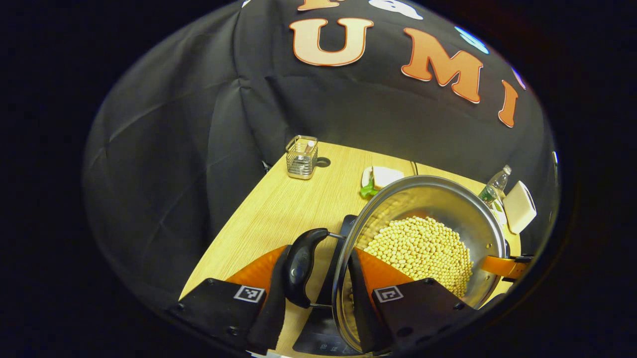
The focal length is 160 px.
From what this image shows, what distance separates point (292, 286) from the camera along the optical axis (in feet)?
0.296

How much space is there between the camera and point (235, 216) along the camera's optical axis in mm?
306

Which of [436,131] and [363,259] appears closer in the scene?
[363,259]

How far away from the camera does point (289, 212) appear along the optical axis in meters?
0.329

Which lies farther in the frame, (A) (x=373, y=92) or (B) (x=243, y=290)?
(A) (x=373, y=92)

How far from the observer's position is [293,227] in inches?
11.69

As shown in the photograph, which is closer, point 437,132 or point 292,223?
point 292,223

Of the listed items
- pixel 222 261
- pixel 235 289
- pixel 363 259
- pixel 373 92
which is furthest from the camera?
pixel 373 92

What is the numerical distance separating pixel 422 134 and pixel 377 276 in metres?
0.599

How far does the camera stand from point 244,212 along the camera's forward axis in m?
0.319

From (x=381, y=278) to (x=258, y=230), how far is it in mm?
266

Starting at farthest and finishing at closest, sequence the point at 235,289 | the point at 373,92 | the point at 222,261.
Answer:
the point at 373,92, the point at 222,261, the point at 235,289

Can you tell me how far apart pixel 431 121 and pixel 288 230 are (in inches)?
23.63

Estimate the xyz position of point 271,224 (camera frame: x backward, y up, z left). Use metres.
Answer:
(-0.301, -0.098, 0.093)

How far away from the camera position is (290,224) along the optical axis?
303 mm

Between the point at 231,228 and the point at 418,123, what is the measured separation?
669mm

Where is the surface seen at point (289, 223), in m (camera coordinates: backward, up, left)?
(-0.304, -0.096, 0.055)

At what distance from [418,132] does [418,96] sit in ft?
0.517

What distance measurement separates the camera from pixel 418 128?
467mm

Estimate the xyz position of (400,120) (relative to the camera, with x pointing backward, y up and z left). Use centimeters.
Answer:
(-47.5, 24.9, -29.6)

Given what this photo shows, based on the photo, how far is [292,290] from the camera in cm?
8.8

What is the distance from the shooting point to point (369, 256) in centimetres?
10.9
